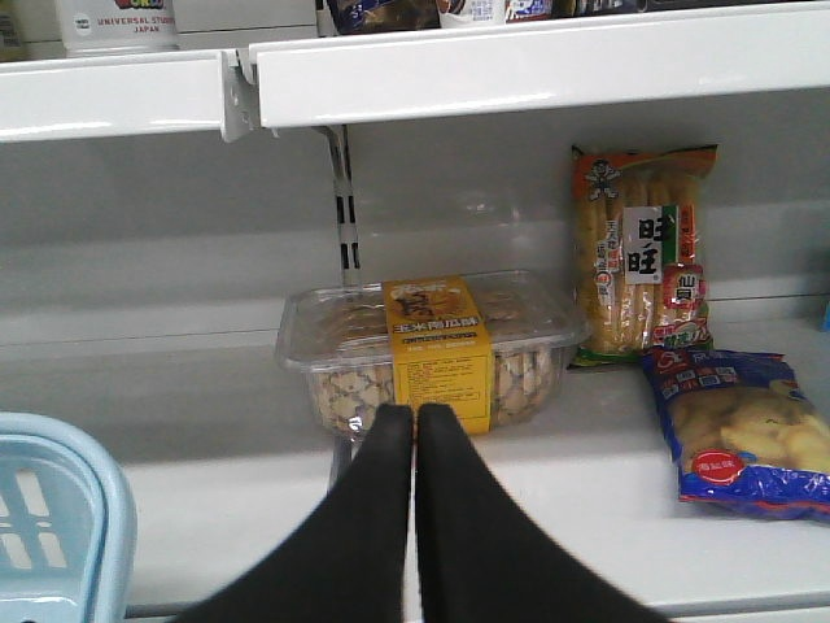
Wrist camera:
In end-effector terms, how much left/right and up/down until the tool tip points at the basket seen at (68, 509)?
15.5 cm to the left, 12.2 cm down.
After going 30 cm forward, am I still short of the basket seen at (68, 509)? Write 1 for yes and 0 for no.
0
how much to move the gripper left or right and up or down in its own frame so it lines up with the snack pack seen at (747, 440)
21.5 cm to the right, 16.7 cm down.
